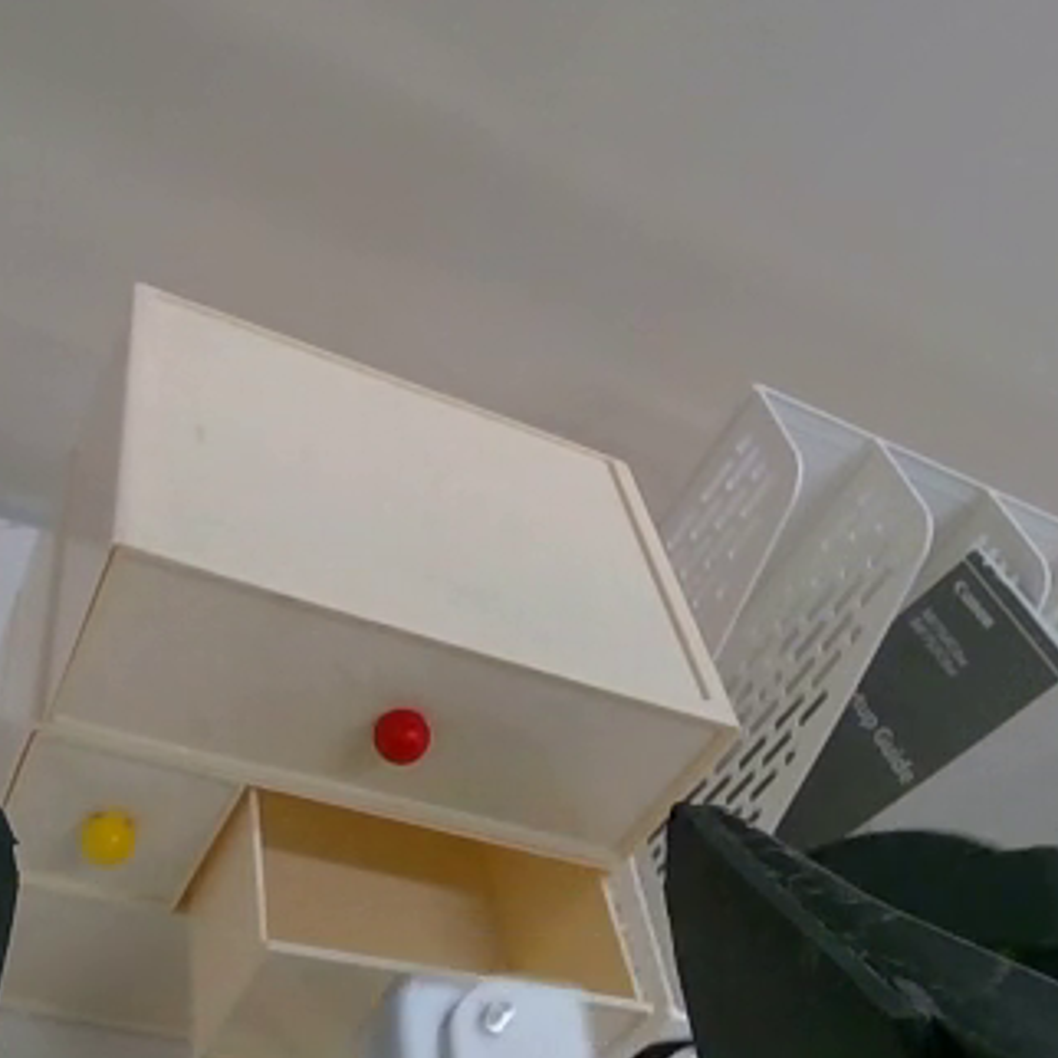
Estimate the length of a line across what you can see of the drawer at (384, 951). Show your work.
Actual span ≈ 16.4 cm
Edges: (192, 923), (638, 990)
Span in pixels = sqrt((638 - 192)^2 + (990 - 923)^2) = 451 px
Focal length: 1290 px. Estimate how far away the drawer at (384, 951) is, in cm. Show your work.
Distance = focal length * actual span / span in pixels = 1290 * 16.4 / 451 = 46.9 cm
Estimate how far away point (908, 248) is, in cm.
72.3
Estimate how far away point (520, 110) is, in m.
0.650
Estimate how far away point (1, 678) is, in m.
0.556
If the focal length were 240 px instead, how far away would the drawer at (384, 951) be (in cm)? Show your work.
Distance = focal length * actual span / span in pixels = 240 * 16.4 / 451 = 8.7 cm
